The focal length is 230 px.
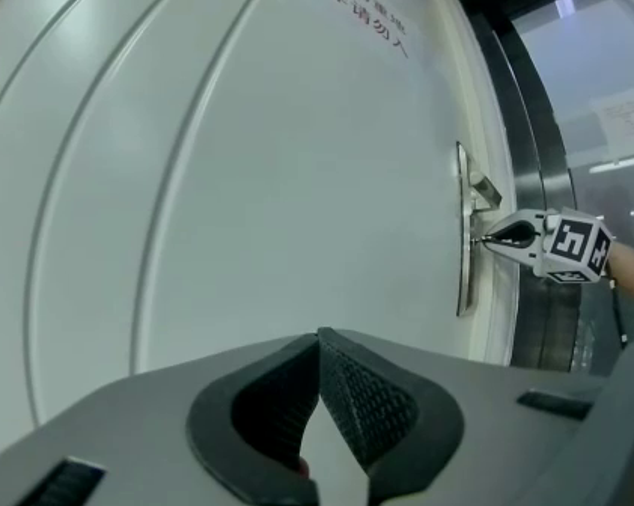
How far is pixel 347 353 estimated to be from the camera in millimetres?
90

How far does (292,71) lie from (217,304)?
0.222 meters

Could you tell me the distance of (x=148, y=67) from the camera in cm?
11.2

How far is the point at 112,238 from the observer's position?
11.5 centimetres

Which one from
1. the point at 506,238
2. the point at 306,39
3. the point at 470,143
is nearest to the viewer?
the point at 306,39

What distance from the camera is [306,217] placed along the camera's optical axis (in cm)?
19.3

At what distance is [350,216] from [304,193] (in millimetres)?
55

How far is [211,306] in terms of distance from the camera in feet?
0.498

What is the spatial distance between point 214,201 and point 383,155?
20.0 cm

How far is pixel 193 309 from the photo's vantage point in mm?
145

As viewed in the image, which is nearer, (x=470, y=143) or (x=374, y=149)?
(x=374, y=149)

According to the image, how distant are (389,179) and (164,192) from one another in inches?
9.12

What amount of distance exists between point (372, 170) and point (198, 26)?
8.95 inches

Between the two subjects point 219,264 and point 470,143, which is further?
point 470,143

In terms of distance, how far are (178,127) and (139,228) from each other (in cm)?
7.6

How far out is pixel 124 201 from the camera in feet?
0.385

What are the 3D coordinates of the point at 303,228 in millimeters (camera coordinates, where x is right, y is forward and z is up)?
(-12, 192, 21)

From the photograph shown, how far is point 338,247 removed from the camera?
212mm

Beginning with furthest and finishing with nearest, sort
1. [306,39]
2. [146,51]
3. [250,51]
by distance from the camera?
[306,39], [250,51], [146,51]

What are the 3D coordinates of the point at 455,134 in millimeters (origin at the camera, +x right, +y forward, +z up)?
(283, 378, 233)

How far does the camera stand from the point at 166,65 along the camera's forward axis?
0.119m

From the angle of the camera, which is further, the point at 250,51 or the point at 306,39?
the point at 306,39

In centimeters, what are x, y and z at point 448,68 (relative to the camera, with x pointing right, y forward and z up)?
(32.7, 40.1, 44.4)
